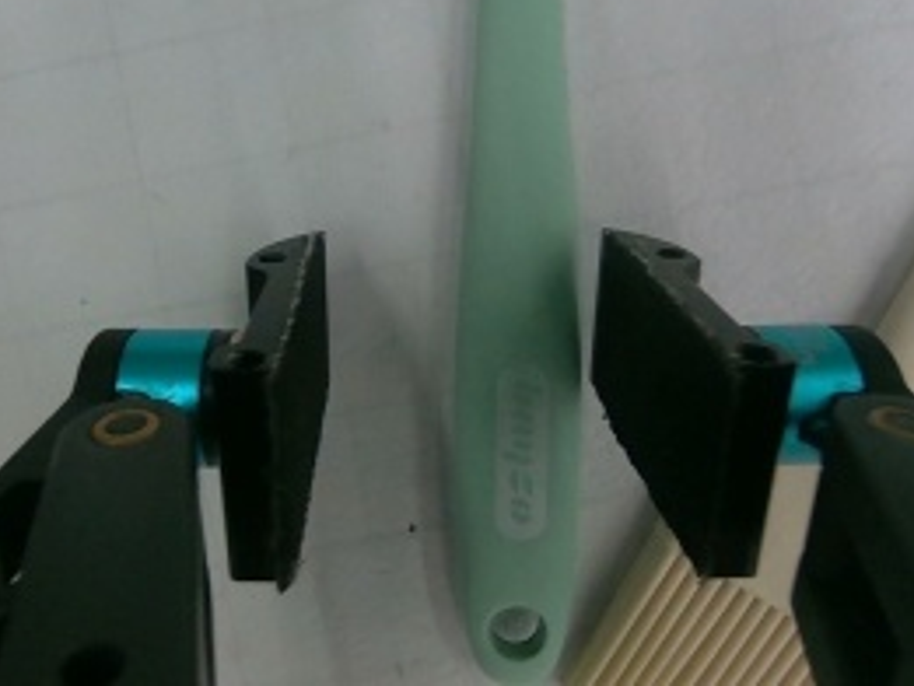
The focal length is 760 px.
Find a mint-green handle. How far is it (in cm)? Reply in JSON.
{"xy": [516, 425], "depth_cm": 10.6}
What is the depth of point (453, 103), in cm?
11.2
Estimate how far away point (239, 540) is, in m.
0.071
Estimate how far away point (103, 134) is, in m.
0.114
